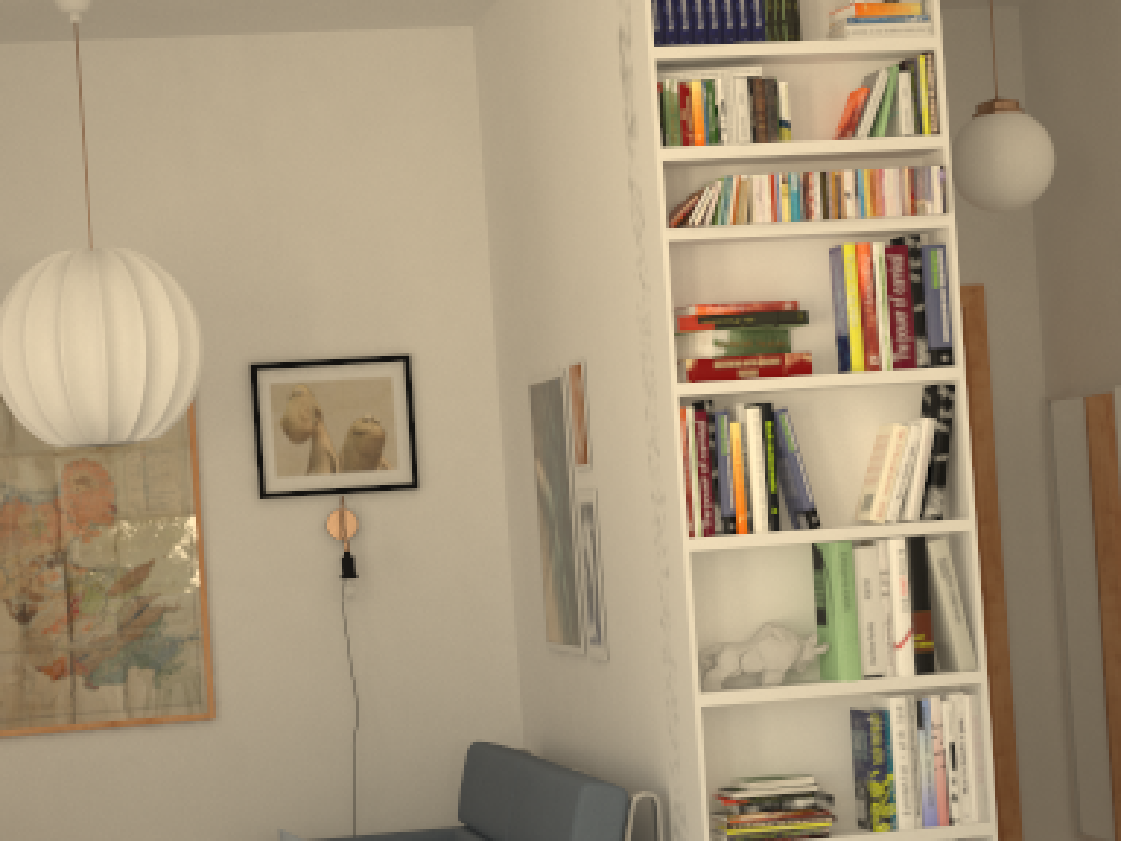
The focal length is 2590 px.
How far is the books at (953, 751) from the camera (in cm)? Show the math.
Edges: (949, 694), (958, 824)
True span ≈ 31.0 cm
Apparent span = √((958 − 949)² + (824 − 694)²) = 130 px
Distance = focal length × true span / apparent span = 2590 × 31.0 / 130 = 617.6 cm
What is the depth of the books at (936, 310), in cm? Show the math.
Edges: (933, 241), (939, 365)
True span ≈ 29.6 cm
Apparent span = √((939 − 933)² + (365 − 241)²) = 124 px
Distance = focal length × true span / apparent span = 2590 × 29.6 / 124 = 618.3 cm
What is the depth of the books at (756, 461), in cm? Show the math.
Edges: (753, 405), (761, 532)
True span ≈ 29.8 cm
Apparent span = √((761 − 753)² + (532 − 405)²) = 127 px
Distance = focal length × true span / apparent span = 2590 × 29.8 / 127 = 607.7 cm
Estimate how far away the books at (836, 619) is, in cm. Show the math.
Edges: (832, 541), (842, 681)
True span ≈ 32.9 cm
Apparent span = √((842 − 832)² + (681 − 541)²) = 140 px
Distance = focal length × true span / apparent span = 2590 × 32.9 / 140 = 608.6 cm
